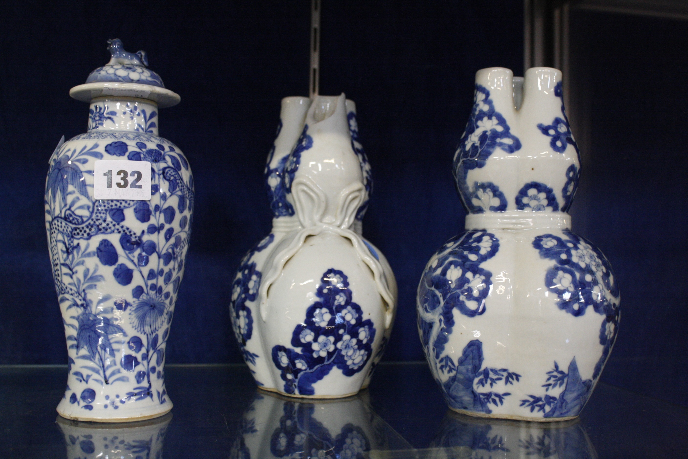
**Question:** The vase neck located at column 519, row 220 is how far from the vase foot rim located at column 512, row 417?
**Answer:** 0.138 meters

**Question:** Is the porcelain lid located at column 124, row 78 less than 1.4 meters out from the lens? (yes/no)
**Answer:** yes

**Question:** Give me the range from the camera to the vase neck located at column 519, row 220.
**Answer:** 0.749 meters

